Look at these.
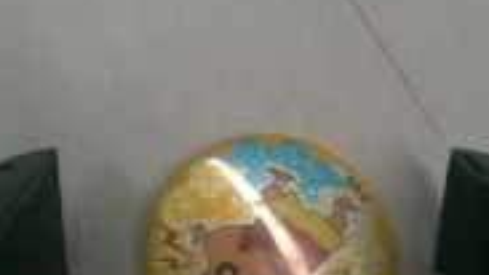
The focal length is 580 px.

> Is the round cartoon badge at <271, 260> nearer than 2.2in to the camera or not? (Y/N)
N
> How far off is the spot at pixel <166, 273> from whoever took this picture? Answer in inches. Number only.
4
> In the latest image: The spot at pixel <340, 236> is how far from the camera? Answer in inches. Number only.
4
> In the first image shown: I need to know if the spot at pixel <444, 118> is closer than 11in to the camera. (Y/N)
Y
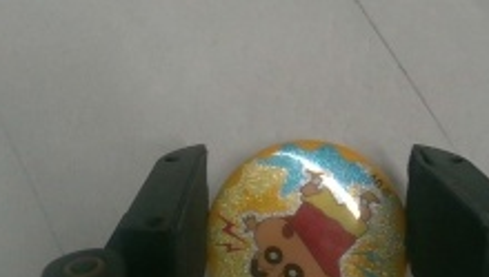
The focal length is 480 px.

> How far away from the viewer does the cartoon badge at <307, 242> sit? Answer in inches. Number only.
3
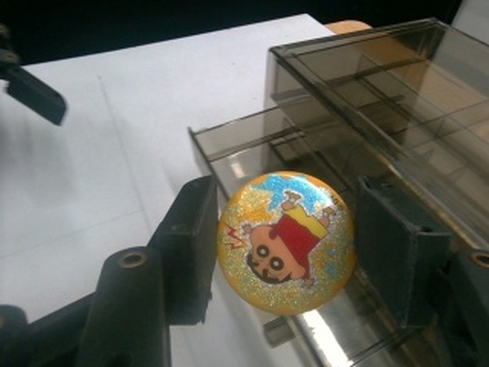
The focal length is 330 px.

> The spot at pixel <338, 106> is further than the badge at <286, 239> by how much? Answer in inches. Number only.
3
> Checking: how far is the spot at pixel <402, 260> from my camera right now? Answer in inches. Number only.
3
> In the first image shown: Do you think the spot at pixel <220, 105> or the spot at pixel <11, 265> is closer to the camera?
spot at pixel <11, 265>
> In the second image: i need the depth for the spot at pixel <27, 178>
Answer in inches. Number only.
5
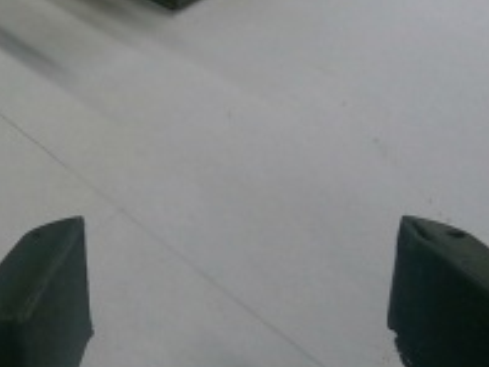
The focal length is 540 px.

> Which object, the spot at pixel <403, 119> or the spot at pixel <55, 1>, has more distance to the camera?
spot at pixel <55, 1>
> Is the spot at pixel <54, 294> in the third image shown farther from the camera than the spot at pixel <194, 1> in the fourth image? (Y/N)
N
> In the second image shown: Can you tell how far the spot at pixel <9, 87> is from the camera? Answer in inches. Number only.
5
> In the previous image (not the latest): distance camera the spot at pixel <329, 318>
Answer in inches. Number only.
7
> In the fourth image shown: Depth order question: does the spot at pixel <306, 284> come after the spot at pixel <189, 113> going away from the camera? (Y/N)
N
